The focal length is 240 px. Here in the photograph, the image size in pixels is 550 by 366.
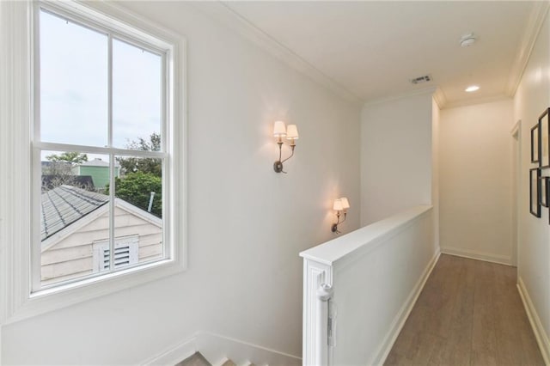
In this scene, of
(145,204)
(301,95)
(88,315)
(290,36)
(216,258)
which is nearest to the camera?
(88,315)

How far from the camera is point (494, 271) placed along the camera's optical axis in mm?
3604

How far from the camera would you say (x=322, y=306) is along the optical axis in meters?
1.17

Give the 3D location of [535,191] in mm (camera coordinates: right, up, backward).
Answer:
(2372, -74, -2188)

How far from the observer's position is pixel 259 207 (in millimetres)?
2363

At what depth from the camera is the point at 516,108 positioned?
3352mm

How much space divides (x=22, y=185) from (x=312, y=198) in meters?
2.62

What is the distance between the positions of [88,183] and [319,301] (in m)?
1.44

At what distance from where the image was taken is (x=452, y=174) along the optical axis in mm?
4344

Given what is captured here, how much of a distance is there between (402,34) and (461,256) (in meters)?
3.96

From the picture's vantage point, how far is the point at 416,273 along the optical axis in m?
2.89

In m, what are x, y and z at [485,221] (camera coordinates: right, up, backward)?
(3.57, -0.65, -4.07)

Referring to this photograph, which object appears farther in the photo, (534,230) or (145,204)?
(534,230)

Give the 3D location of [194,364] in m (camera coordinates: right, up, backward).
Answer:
(-0.56, -1.26, -1.67)

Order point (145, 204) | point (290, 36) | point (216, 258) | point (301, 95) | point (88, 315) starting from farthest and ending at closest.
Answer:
point (301, 95) > point (290, 36) > point (216, 258) > point (145, 204) > point (88, 315)

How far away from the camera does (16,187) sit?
44.4 inches

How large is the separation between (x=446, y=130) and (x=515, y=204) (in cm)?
157

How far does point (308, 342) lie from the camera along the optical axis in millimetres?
1273

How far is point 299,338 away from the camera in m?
2.85

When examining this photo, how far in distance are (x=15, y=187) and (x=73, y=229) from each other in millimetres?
347

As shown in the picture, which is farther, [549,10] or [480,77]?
[480,77]

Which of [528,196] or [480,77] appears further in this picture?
[480,77]

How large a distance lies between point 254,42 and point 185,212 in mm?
1708
